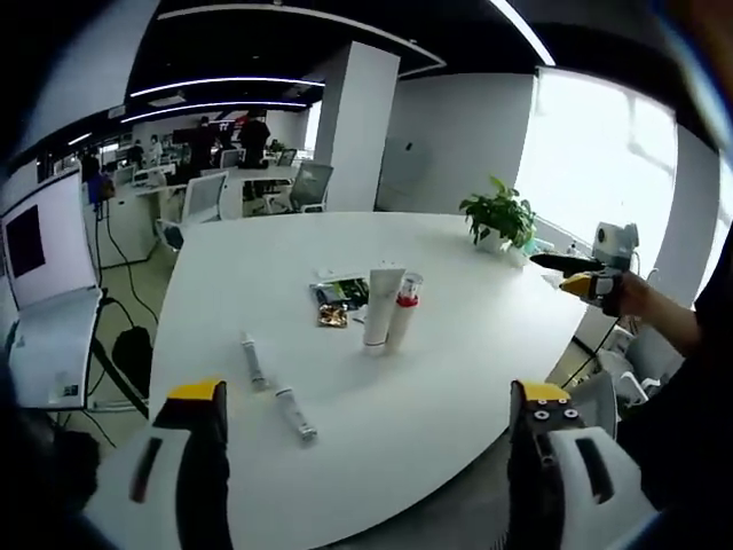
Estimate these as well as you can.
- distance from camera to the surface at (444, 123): 271 cm
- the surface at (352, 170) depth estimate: 288 cm
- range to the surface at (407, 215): 142 cm
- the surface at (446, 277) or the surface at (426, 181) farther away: the surface at (426, 181)
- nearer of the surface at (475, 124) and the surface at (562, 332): the surface at (562, 332)
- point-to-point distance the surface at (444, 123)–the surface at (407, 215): 229 cm
